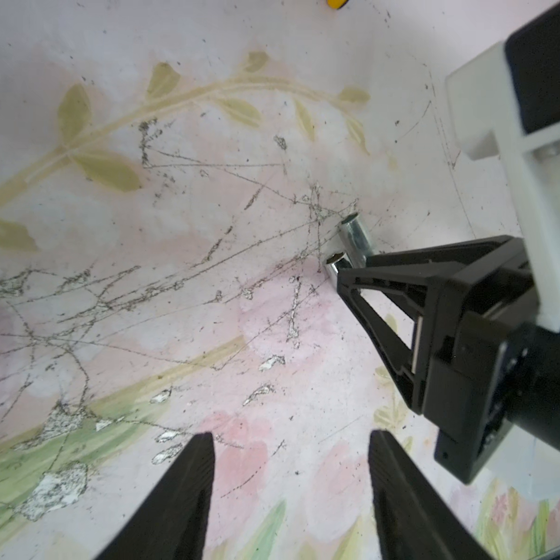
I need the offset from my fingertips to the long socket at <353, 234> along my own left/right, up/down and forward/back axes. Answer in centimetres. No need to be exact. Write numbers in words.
right four centimetres, up one centimetre, forward fourteen centimetres

